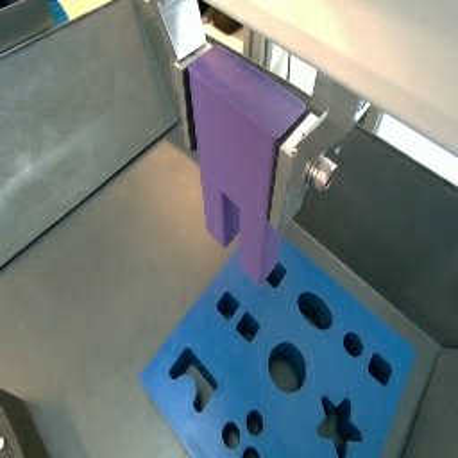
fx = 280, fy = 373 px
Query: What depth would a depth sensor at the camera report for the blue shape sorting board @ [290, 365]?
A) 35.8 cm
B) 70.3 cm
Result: A
